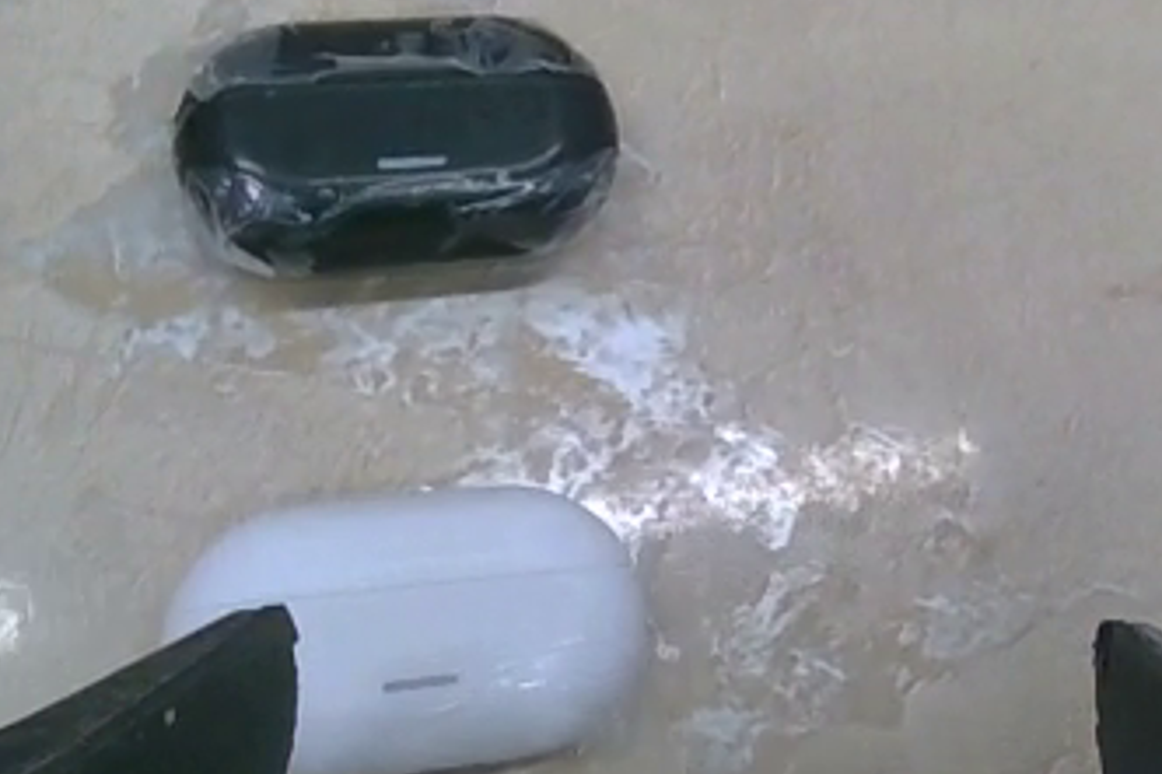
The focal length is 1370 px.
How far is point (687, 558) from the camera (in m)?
0.224
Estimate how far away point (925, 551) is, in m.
0.235
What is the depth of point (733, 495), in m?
0.228
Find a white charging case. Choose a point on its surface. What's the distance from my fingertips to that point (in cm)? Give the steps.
Where the fingertips would meet: pixel (688, 650), depth ≈ 14.8 cm
White charging case: pixel (474, 621), depth ≈ 19.0 cm
Ahead = object depth − fingertip depth = 19.0 − 14.8 = 4.2 cm
Right of the fingertips ≈ -3.2 cm
Down from the fingertips ≈ 0.3 cm
Total distance = √(ahead² + right² + down²) = √(4.2² + (-3.2)² + 0.3²) = 5.3 cm
